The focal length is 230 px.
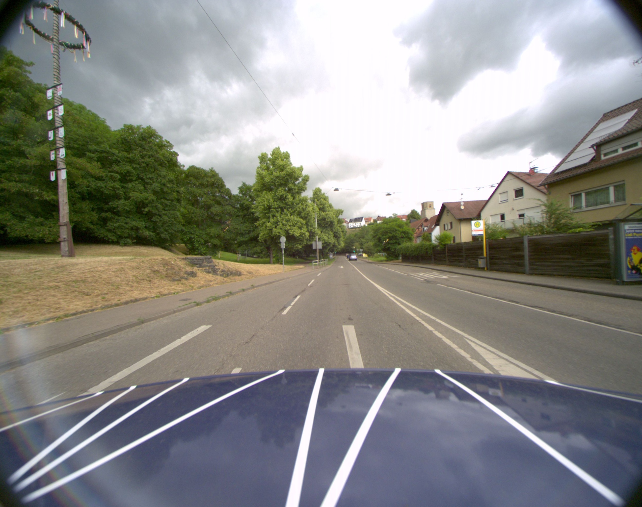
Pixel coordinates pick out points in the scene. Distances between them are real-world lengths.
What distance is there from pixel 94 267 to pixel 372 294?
11.3 m

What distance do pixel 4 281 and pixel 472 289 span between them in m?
17.3

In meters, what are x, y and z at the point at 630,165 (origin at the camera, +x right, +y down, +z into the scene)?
(18.98, -5.58, 13.89)

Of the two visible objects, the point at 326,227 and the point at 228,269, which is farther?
the point at 326,227

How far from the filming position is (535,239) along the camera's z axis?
38.1 ft

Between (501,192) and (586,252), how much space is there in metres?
24.1

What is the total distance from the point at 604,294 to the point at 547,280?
11.7 feet

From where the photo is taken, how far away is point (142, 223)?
83.7ft

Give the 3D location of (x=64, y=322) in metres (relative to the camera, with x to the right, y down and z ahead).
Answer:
(-6.47, 1.67, 5.66)

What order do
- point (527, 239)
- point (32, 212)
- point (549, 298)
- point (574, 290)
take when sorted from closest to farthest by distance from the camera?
1. point (549, 298)
2. point (574, 290)
3. point (527, 239)
4. point (32, 212)

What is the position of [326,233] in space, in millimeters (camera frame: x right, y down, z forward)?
(809, -4433, 43944)

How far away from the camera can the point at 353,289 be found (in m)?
11.4

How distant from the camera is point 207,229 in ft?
140

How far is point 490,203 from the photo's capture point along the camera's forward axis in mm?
30699

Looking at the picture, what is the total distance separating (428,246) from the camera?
958 inches

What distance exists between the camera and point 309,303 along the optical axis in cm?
808

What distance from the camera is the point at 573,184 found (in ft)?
55.1

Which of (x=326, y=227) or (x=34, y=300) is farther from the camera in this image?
(x=326, y=227)

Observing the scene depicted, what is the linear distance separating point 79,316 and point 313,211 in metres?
23.3

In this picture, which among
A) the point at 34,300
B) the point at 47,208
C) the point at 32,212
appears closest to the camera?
the point at 34,300

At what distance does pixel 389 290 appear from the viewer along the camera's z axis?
10789mm

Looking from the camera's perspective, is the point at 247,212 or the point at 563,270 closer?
the point at 563,270

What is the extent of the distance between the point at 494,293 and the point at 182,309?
11504 mm
